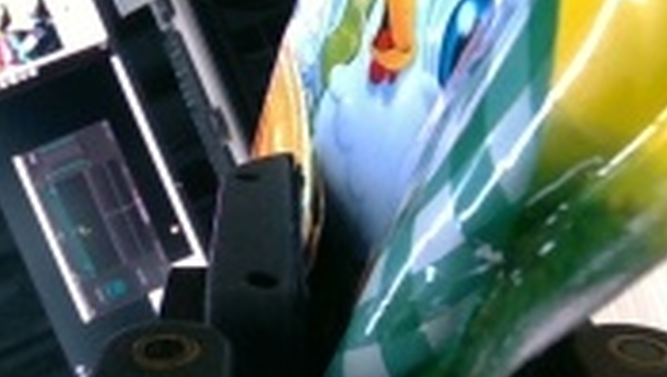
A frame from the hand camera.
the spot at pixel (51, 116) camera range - 1.7 m
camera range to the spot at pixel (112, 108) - 1.7 m
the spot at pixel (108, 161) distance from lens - 1.7 m
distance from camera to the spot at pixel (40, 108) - 1.7 m
